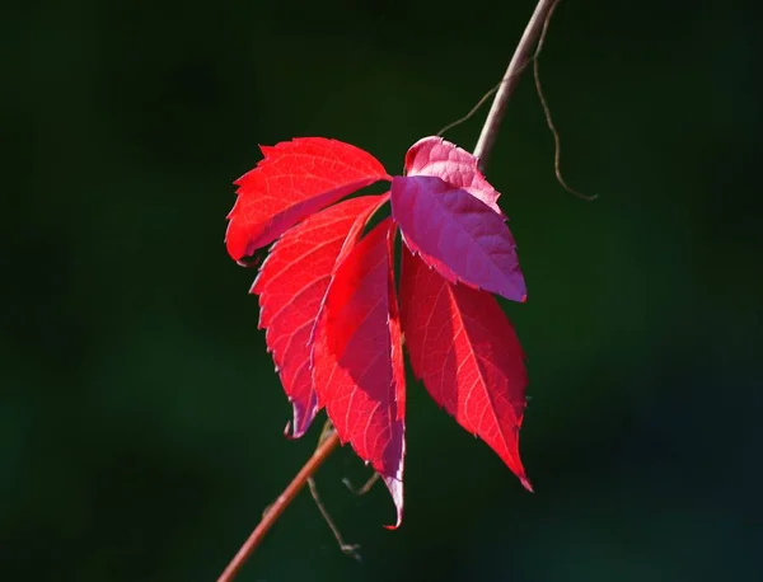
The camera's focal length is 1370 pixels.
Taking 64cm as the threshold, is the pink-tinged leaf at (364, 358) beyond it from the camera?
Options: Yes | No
No
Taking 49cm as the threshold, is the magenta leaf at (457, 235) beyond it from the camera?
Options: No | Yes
No
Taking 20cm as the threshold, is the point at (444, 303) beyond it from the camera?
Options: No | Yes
Yes
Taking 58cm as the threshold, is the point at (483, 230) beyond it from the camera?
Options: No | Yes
No
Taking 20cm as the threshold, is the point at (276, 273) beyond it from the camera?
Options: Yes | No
Yes
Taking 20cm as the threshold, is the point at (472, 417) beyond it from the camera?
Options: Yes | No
Yes
